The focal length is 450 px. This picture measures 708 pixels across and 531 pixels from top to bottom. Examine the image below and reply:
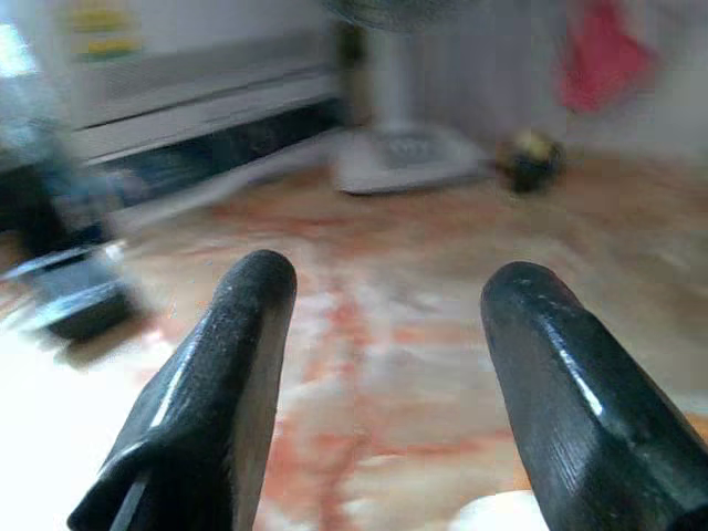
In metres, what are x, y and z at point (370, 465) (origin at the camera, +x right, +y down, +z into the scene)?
(0.008, 0.128, 0.281)

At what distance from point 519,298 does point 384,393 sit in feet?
0.858

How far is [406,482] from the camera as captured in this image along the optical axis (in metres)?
0.267

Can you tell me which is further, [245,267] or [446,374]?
[446,374]

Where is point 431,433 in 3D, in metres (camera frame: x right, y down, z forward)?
(0.050, 0.113, 0.296)

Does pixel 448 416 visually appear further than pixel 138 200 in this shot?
No

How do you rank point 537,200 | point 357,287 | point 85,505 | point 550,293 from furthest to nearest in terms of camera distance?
point 537,200, point 357,287, point 550,293, point 85,505

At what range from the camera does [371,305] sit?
434 mm

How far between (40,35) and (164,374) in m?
0.793

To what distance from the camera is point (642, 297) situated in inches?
15.40

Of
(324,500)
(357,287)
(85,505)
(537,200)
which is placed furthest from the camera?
(537,200)

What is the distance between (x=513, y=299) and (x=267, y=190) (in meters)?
0.733

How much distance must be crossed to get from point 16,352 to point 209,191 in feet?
1.454

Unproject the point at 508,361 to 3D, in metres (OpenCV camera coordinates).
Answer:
(0.030, 0.020, 0.090)

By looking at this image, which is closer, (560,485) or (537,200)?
(560,485)

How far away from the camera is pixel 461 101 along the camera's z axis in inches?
34.98

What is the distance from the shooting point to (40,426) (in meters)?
0.353

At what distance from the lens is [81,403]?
37.0cm

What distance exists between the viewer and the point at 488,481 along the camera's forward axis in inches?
10.28

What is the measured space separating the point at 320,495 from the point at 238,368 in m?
0.240

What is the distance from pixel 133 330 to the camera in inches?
18.02

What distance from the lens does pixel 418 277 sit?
467mm
